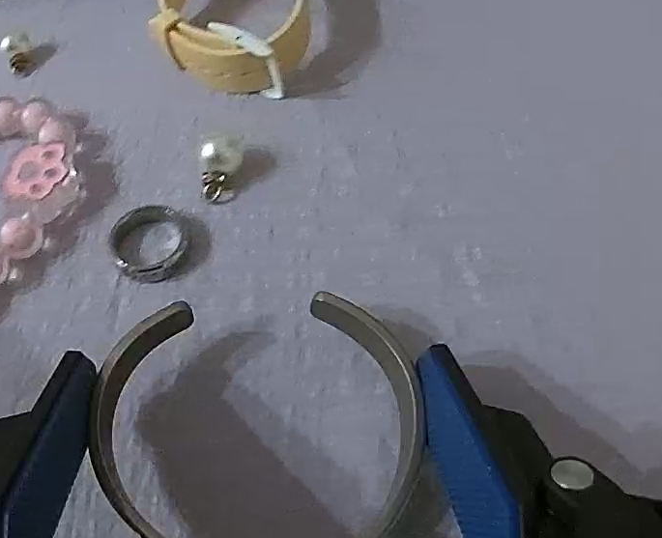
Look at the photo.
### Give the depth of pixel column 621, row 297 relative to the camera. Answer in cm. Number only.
14.8

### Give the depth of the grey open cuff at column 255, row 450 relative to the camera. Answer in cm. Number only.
12.6

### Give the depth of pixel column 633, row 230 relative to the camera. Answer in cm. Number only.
16.0

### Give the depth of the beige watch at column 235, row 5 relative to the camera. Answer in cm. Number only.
21.7

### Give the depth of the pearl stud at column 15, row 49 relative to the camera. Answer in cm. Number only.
19.4

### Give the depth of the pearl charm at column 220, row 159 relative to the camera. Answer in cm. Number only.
16.2

